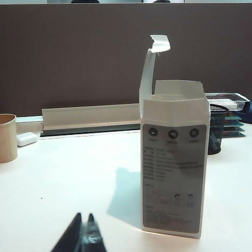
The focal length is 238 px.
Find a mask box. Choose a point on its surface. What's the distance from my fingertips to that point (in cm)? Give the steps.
Where the fingertips would meet: pixel (83, 222), depth ≈ 9.5 cm
Mask box: pixel (176, 158), depth ≈ 28.1 cm
Ahead = object depth − fingertip depth = 28.1 − 9.5 = 18.6 cm
Right of the fingertips ≈ 9.0 cm
Down from the fingertips ≈ -0.1 cm
Straight-line distance = √(ahead² + right² + down²) = √(18.6² + 9.0² + (-0.1)²) = 20.7 cm
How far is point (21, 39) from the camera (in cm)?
67.8
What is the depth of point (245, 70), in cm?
80.5
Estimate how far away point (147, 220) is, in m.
0.33
